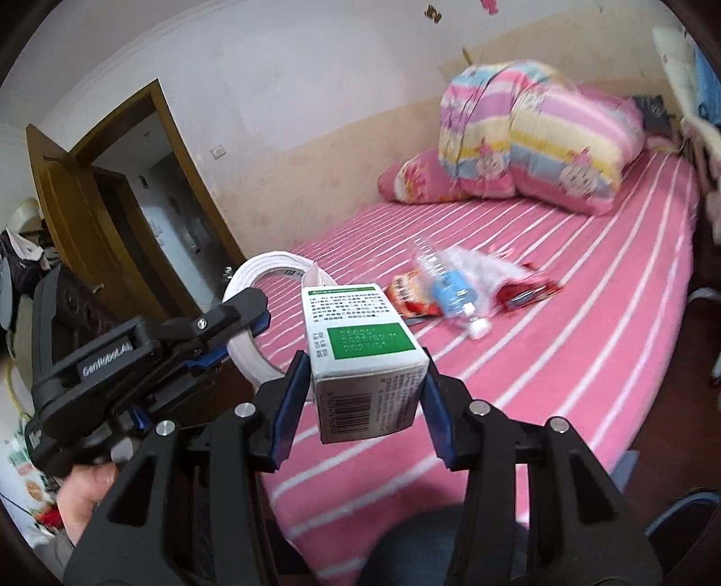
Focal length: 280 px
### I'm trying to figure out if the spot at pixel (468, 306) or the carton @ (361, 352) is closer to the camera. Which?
carton @ (361, 352)

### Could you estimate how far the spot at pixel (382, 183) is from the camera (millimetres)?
1398

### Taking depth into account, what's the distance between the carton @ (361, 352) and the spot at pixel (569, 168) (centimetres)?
67.8

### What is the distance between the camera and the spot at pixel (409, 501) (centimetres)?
22.7

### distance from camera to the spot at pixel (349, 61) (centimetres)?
155.9

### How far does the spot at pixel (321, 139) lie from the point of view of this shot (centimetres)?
169.3

